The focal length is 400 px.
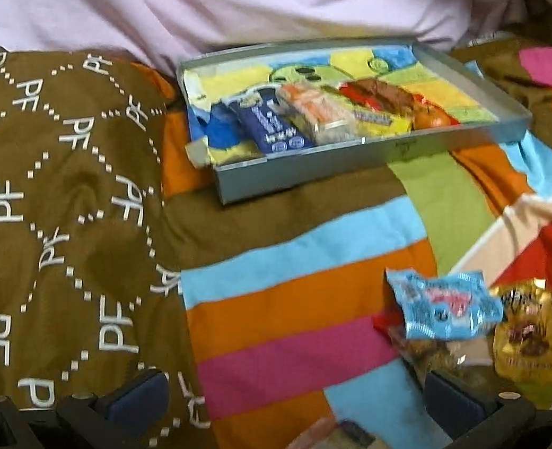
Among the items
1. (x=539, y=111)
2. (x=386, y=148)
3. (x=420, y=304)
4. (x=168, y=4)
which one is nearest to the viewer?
(x=420, y=304)

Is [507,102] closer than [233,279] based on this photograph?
No

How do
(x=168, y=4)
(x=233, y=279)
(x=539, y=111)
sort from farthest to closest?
(x=168, y=4), (x=539, y=111), (x=233, y=279)

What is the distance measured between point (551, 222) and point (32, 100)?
0.471 m

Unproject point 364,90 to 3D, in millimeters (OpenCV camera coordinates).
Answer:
(98, -154, 425)

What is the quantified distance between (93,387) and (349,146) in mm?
256

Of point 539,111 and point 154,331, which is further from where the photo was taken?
point 539,111

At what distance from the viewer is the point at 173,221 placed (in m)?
0.331

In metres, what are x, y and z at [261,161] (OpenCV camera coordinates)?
(-0.012, -0.049, 0.305)

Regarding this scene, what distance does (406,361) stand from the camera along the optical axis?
24.7 cm

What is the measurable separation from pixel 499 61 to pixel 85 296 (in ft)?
1.730

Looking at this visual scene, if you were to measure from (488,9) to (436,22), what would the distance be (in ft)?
0.402

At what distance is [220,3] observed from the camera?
1.420 feet

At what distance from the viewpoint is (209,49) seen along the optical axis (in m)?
0.474

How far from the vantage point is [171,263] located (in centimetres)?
30.4

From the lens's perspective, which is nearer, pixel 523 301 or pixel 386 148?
pixel 523 301

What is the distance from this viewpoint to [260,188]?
0.326 meters

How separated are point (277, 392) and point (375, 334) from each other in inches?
3.16

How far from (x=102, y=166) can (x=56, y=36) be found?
27.8cm

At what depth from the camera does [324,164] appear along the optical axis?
32.6 centimetres

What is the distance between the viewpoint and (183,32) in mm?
450

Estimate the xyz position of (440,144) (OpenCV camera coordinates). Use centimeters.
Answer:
(15.5, -8.0, 35.2)

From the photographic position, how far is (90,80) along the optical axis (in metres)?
0.304
